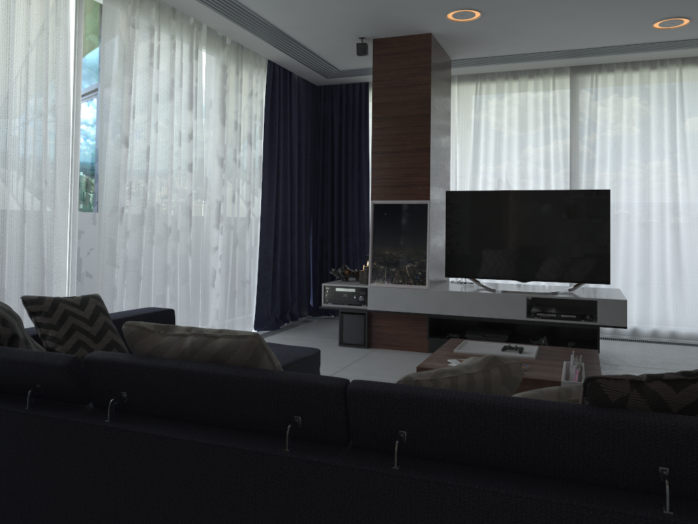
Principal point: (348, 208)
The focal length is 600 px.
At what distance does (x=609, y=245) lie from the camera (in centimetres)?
445

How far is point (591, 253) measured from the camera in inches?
177

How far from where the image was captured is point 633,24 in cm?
457

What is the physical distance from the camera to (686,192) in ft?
17.8

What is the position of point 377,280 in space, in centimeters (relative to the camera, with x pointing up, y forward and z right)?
(-58, 489, 24)

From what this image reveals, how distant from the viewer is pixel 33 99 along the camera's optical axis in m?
3.38

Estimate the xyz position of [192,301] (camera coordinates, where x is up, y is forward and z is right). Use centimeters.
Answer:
(-73, 468, -122)

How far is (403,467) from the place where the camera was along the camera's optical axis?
1.37 m

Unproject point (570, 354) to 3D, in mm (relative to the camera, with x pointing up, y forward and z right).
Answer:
(-759, 3126, 1149)

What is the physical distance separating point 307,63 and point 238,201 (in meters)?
1.54

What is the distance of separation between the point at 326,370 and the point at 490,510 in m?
2.94

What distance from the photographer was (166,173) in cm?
434

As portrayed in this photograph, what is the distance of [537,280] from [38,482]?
3.73 metres

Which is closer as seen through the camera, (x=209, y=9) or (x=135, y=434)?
(x=135, y=434)

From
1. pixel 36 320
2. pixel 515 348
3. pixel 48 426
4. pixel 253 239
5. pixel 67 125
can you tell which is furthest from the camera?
pixel 253 239

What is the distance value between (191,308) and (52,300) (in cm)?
202

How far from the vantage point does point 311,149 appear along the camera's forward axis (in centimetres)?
671

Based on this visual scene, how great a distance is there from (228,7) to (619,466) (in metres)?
3.92

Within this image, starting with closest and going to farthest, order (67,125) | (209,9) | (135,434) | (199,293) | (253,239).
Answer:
(135,434) < (67,125) < (209,9) < (199,293) < (253,239)

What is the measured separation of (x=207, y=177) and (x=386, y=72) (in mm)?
1694

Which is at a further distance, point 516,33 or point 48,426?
point 516,33

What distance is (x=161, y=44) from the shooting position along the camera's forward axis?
4.36 m

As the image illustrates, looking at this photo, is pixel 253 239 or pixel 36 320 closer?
pixel 36 320
